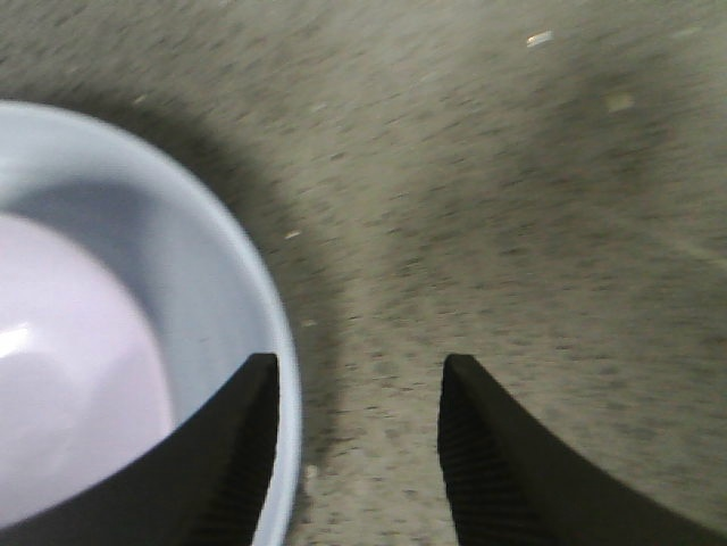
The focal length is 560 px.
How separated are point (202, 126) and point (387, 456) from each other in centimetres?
14.9

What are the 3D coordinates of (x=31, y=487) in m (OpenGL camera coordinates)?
(-0.116, -0.080, -0.195)

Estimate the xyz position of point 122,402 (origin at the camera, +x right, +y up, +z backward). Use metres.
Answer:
(-0.085, -0.051, -0.197)

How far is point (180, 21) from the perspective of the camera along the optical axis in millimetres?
237

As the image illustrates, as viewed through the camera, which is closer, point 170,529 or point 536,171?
point 170,529

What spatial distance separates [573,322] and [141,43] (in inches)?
8.22

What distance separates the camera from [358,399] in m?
0.215

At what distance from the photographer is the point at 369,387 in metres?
0.216

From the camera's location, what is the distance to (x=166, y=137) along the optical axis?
0.227 m

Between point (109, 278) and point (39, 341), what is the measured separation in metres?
0.036

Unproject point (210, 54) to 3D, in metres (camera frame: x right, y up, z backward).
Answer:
(-0.065, 0.084, -0.235)

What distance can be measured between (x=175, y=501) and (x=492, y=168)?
195 mm

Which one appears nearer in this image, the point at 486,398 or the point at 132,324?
the point at 486,398

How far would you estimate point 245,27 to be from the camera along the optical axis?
23.9cm

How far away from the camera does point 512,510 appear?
2.89 inches

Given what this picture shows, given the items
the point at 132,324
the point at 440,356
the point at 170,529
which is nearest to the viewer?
the point at 170,529

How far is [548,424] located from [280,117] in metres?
0.162

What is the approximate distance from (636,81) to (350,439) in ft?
0.629

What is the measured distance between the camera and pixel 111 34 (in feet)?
0.767

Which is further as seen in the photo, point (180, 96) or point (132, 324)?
point (180, 96)

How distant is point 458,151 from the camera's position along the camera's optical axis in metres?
0.235

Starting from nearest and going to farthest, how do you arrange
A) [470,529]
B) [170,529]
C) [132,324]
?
[170,529] → [470,529] → [132,324]

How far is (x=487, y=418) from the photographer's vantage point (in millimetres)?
90
